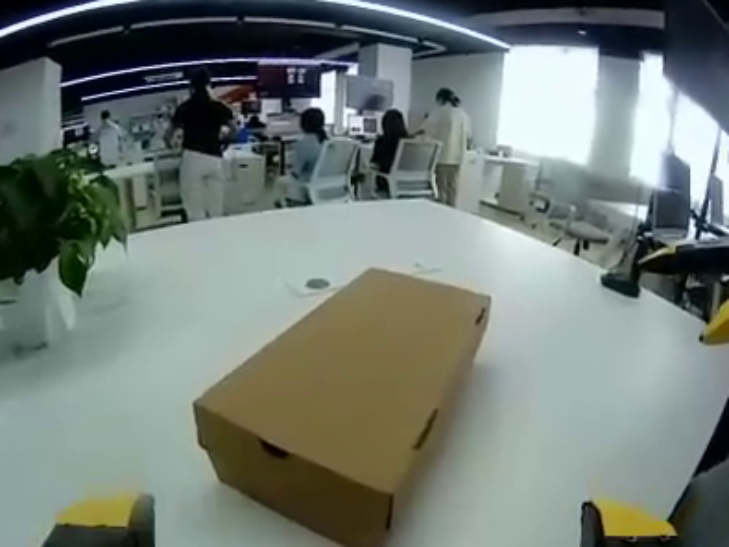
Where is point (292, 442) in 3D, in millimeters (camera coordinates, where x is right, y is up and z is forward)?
(-45, -103, 220)

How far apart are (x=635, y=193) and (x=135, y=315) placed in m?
4.67

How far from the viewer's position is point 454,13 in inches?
166.65

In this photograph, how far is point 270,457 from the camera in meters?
0.23

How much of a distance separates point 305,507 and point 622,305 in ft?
2.37

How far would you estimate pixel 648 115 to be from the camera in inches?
129.82

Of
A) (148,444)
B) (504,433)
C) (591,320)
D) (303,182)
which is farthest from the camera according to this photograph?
(303,182)

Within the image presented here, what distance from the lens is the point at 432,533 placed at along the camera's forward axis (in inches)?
9.69

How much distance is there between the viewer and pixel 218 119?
2.54 meters

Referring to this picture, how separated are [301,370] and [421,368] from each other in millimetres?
94

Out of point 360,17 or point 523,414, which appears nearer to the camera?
point 523,414

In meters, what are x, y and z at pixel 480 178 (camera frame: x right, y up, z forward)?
(1.295, 1.094, 4.169)

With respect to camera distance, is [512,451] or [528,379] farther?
[528,379]

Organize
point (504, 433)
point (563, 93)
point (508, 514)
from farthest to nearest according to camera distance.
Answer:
point (563, 93) > point (504, 433) > point (508, 514)

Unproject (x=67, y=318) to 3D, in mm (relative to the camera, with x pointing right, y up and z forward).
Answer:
(-478, -55, 489)

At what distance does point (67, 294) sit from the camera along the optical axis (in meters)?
0.49

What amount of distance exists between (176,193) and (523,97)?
444.1 cm

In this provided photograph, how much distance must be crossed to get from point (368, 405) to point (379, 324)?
0.373ft

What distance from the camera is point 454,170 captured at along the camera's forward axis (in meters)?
3.59

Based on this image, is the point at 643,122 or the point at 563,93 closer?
the point at 643,122

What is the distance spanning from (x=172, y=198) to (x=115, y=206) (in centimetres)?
259.9

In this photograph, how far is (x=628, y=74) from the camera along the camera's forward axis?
11.097 feet

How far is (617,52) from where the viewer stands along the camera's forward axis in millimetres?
3406
